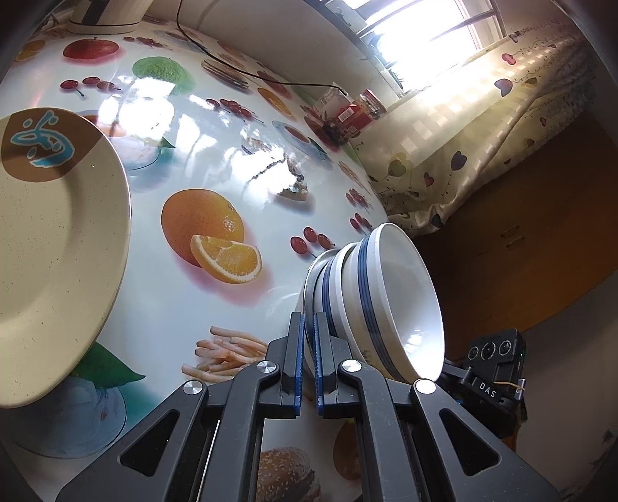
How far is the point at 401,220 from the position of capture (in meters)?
0.67

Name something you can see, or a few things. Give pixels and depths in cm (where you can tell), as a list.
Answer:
- black cable [239,70]
- fruit-print table [201,116]: 19.3 cm
- large beige plate [58,251]
- red box [350,112]: 40.6 cm
- thin metal plate [318,269]
- heart-print cloth [483,128]: 46.1 cm

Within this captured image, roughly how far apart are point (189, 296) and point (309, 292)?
7.0 cm

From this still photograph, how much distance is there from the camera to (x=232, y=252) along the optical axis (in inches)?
6.29

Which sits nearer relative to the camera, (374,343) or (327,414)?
(327,414)

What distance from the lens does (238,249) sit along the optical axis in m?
0.16

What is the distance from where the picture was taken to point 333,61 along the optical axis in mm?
460

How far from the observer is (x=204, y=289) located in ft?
0.43

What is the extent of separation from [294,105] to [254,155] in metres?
0.28

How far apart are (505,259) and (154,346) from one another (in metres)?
1.12

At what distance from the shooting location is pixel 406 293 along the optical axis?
0.581 feet

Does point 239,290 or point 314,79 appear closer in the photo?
point 239,290

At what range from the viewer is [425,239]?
1021 mm

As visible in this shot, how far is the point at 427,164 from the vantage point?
0.66 meters

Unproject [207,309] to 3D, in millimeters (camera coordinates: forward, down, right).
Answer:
(129, 29, -58)

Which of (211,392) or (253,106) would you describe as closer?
(211,392)

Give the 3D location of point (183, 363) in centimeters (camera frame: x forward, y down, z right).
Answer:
(10.3, 5.5, -6.5)

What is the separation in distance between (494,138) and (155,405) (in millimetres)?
797
